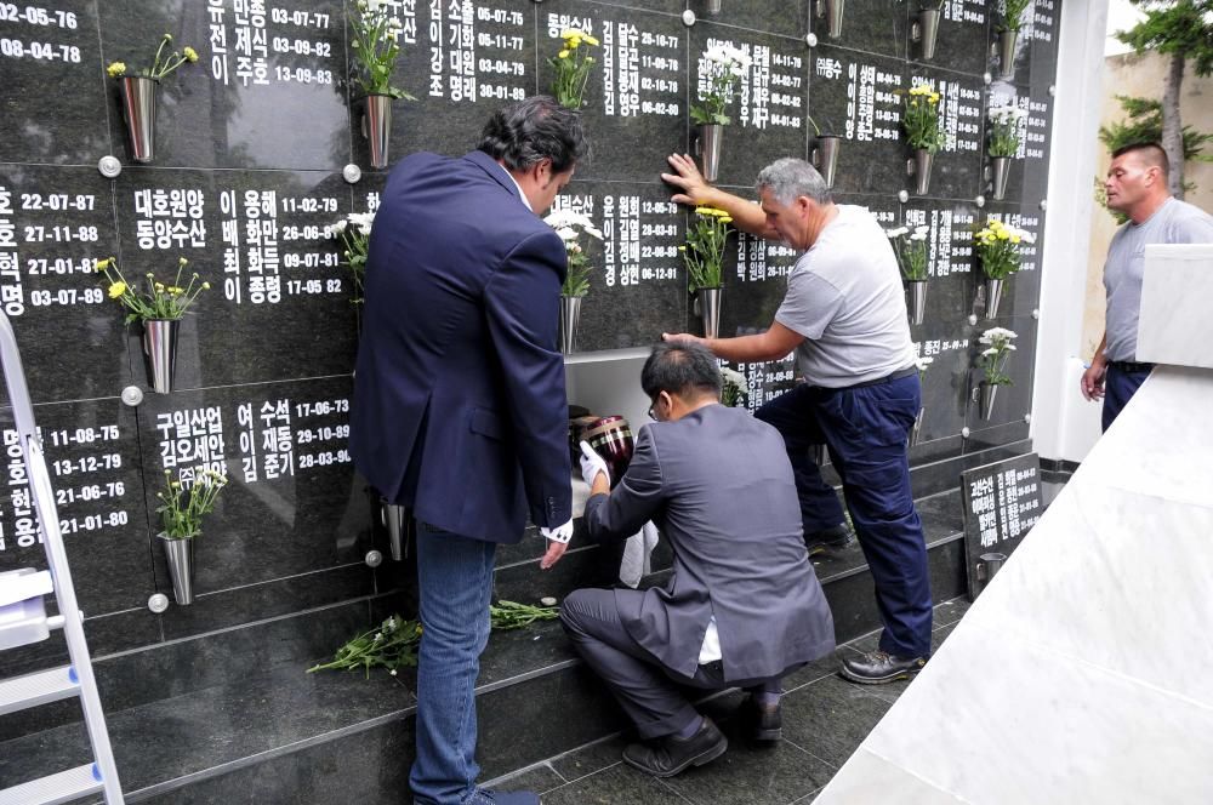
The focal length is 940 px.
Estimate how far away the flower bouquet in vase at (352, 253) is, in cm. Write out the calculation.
Edges: (365, 213), (353, 303)
Real size ≈ 27.5 cm
Size in the image = √((365 - 353)² + (303 - 213)²) = 91 px
Depth = focal length · real size / size in the image = 940 · 27.5 / 91 = 284.1 cm
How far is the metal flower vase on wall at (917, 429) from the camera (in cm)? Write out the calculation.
Edges: (922, 407), (910, 447)
Real size ≈ 20.9 cm
Size in the image = √((922 - 910)² + (447 - 407)²) = 42 px
Depth = focal length · real size / size in the image = 940 · 20.9 / 42 = 467.8 cm
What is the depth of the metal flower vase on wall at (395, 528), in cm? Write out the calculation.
Edges: (392, 504), (397, 561)
Real size ≈ 18.6 cm
Size in the image = √((397 - 392)² + (561 - 504)²) = 57 px
Depth = focal length · real size / size in the image = 940 · 18.6 / 57 = 306.7 cm
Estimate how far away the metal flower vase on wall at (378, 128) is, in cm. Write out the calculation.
Edges: (378, 94), (376, 169)
Real size ≈ 22.6 cm
Size in the image = √((378 - 376)² + (169 - 94)²) = 75 px
Depth = focal length · real size / size in the image = 940 · 22.6 / 75 = 283.3 cm
